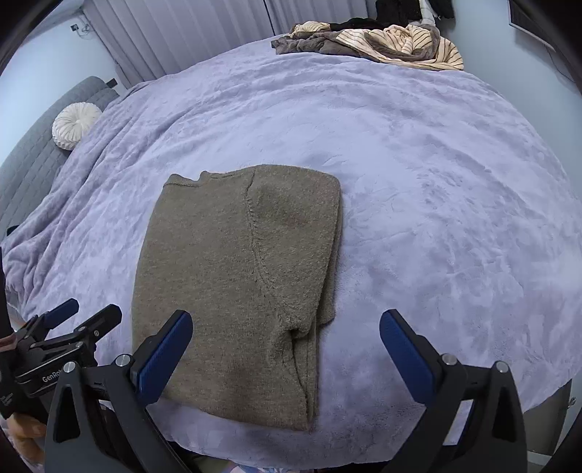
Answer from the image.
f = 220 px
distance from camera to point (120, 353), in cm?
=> ~21.5 cm.
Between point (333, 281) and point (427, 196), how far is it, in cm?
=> ~15.5 cm.
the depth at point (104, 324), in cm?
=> ~13.2 cm.
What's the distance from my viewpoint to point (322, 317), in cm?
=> ~17.8 cm.
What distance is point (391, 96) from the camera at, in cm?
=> ~32.3 cm.
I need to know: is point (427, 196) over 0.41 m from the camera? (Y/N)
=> N.
